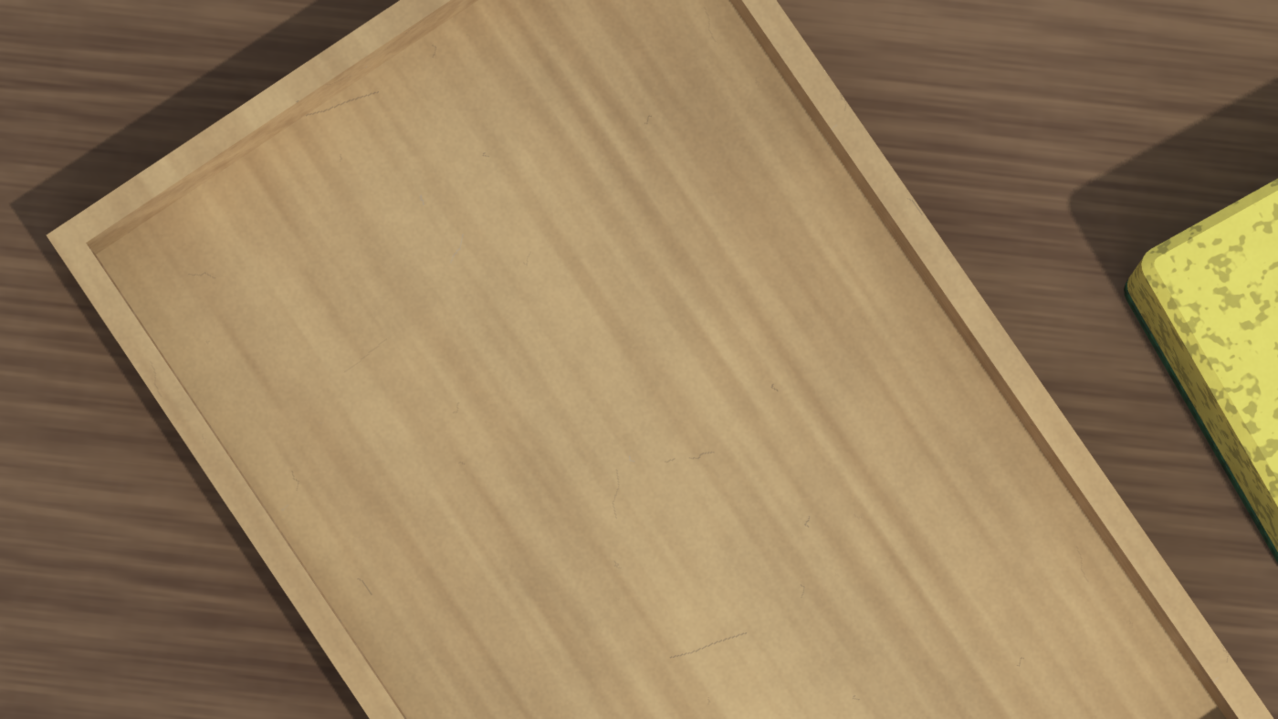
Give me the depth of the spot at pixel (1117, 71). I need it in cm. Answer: Approximately 88 cm
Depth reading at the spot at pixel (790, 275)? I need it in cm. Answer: Approximately 87 cm
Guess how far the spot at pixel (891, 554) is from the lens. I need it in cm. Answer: Approximately 86 cm
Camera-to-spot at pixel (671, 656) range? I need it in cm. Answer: Approximately 86 cm
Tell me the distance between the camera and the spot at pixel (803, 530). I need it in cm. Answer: Approximately 86 cm
